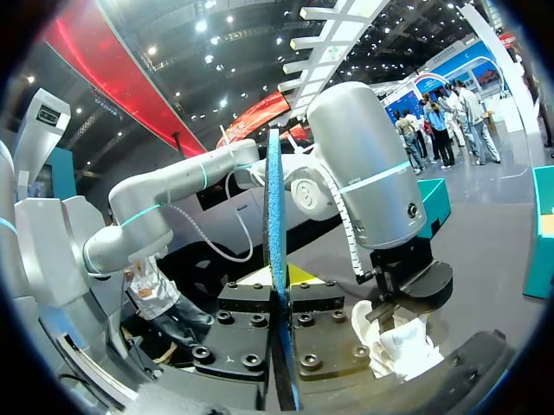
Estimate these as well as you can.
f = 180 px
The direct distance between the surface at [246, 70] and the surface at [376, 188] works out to 694.9 centimetres.
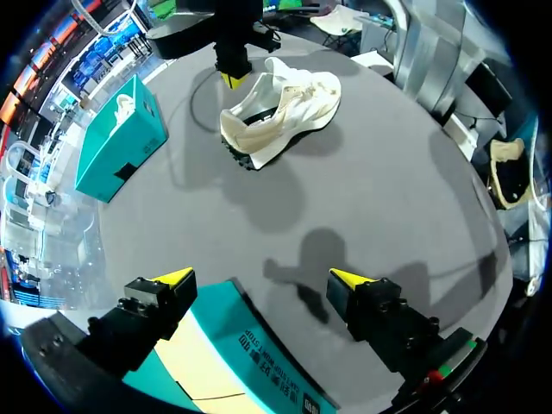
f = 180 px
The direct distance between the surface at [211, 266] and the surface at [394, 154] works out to 41.1 centimetres.
